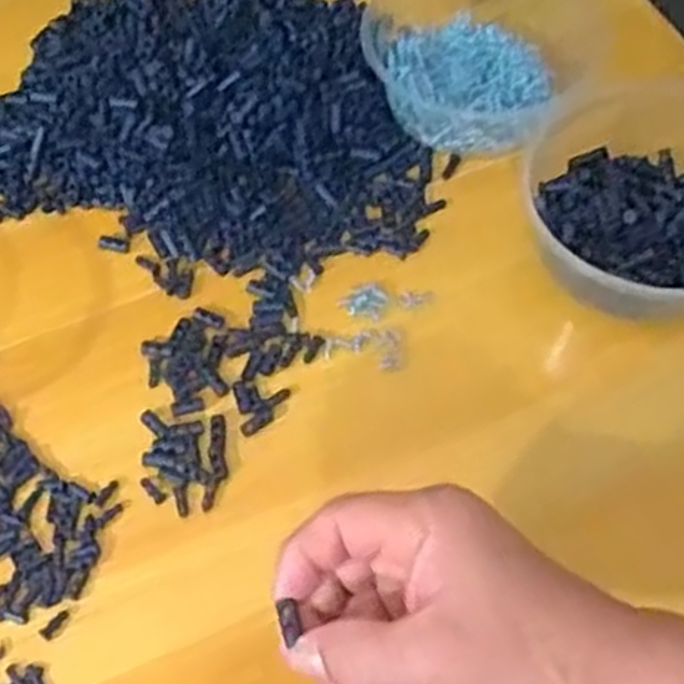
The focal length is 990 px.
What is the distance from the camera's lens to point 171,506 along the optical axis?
0.499 m

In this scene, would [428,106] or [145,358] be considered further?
[428,106]

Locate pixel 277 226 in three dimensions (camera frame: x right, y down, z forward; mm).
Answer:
(-38, -66, 584)

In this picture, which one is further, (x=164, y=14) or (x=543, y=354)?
(x=164, y=14)

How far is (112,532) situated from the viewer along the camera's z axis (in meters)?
0.493

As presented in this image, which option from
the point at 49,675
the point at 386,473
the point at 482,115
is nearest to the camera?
the point at 49,675

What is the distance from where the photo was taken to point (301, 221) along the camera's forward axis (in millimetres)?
588

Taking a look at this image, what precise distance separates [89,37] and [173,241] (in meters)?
0.159

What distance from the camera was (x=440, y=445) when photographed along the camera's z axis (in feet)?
1.694

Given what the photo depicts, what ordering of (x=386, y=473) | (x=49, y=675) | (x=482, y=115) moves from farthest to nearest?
(x=482, y=115)
(x=386, y=473)
(x=49, y=675)

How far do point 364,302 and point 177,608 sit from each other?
0.199 m

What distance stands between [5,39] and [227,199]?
0.214m

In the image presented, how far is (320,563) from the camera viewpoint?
366 millimetres

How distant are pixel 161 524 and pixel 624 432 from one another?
0.245 meters

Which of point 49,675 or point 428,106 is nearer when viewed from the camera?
point 49,675

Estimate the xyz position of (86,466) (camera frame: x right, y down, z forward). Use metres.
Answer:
(-0.135, 0.065, 0.509)

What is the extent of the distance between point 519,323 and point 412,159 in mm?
123

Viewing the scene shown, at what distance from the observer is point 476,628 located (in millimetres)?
337

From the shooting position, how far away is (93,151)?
593mm

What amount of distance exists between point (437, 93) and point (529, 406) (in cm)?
20.9

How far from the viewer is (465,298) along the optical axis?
0.568 m

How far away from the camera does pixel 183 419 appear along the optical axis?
52.3cm

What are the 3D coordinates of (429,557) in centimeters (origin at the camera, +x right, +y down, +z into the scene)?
(3.1, 7.6, 34.8)
